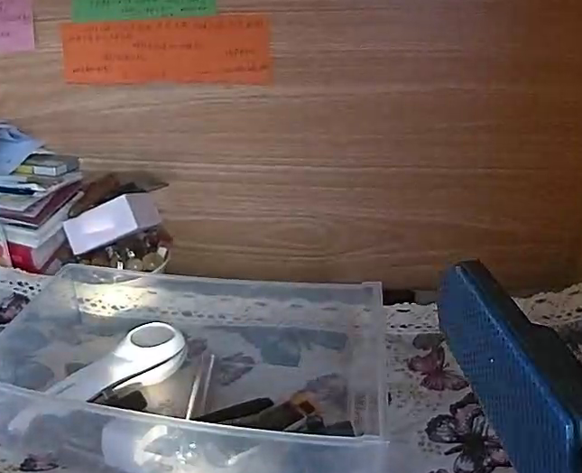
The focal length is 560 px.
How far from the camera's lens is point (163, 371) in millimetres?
410

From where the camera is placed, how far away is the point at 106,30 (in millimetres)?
472

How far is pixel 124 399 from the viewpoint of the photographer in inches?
14.96

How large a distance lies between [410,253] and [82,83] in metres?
0.363

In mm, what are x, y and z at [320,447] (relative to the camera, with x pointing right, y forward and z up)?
(18, 281, -112)

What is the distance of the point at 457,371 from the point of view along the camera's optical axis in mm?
426

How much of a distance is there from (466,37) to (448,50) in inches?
0.78

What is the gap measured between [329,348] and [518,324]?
0.371m

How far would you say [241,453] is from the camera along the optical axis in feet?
0.958

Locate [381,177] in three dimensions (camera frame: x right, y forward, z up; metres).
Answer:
(0.084, 0.514, 0.053)

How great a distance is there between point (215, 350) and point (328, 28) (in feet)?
0.950

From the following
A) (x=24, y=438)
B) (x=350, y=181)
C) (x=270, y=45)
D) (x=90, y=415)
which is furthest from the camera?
(x=350, y=181)

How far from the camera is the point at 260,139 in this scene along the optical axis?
50.9cm

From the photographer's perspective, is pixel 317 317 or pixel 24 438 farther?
pixel 317 317

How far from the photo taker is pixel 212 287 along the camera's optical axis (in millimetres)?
430

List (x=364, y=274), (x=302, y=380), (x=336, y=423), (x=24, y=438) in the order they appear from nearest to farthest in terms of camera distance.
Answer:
1. (x=24, y=438)
2. (x=336, y=423)
3. (x=302, y=380)
4. (x=364, y=274)

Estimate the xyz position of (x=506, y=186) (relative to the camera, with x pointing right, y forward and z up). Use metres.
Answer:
(0.206, 0.503, 0.039)

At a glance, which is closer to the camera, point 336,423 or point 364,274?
point 336,423

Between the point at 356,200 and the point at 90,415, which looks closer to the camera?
the point at 90,415

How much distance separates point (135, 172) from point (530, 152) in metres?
0.383

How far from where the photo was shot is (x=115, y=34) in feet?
1.554

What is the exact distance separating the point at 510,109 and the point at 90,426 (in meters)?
0.420

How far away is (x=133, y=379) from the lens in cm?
39.1
